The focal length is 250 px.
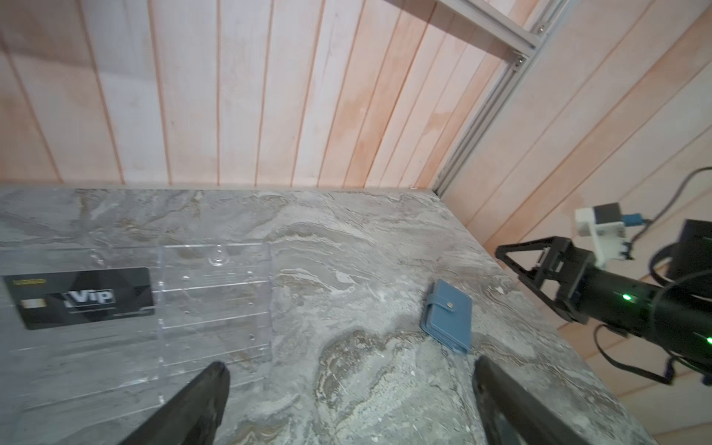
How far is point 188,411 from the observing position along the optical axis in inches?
2.81

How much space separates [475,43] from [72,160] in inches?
29.67

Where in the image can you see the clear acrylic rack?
(213, 304)

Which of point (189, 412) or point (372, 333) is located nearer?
point (189, 412)

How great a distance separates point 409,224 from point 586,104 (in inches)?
16.75

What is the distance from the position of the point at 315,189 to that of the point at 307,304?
27.0cm

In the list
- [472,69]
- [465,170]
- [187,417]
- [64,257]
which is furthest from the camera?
[465,170]

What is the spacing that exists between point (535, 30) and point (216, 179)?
28.99 inches

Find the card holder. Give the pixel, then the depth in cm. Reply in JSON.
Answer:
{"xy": [449, 320], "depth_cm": 39.7}

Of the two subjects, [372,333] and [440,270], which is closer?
[372,333]

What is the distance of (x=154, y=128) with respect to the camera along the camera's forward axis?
1.280 feet

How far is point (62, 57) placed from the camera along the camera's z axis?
12.00 inches

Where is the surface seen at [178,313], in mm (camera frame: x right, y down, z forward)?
(-201, 93, 295)

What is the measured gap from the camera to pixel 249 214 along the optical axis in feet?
1.440

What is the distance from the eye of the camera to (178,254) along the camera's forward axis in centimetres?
34.4

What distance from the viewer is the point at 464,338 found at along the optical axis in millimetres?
385

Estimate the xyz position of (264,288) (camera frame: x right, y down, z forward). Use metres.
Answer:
(-0.119, 0.078, 0.353)

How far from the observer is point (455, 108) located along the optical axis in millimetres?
635

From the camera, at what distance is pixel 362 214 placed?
55.4cm
